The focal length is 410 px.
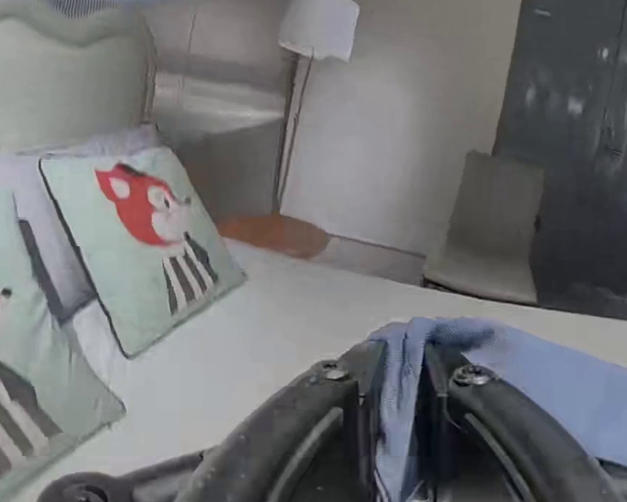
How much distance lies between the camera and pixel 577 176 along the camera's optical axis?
2273 mm

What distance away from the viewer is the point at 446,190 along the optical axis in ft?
8.295

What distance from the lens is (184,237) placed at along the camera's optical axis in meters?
0.928

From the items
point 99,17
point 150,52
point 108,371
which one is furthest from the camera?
point 150,52

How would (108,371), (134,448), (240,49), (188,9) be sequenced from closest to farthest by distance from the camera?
(134,448) → (108,371) → (188,9) → (240,49)

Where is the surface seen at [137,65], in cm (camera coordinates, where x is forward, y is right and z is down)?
(118.4, -59.1, -55.5)

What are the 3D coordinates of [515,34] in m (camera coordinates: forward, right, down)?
(2.091, 1.219, -1.331)

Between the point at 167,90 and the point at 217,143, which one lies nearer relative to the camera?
the point at 167,90

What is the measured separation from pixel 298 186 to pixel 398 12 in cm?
132.9

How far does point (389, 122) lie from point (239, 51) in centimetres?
107.7

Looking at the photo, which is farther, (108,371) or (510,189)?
(510,189)

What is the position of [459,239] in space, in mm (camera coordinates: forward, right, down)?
(1744, 639, -42)

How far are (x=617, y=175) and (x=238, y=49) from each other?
8.089 ft

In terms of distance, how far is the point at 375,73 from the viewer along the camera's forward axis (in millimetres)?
2426

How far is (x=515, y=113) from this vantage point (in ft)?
7.438

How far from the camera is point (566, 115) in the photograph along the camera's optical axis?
7.101 ft

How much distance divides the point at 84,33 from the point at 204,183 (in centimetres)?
103.2

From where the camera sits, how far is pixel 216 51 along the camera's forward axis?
1.701 meters

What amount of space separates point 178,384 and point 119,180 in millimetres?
427

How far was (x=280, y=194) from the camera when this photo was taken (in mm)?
2817

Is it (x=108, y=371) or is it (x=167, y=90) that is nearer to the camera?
(x=108, y=371)

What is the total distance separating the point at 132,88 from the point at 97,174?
0.539m

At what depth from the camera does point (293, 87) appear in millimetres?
2572
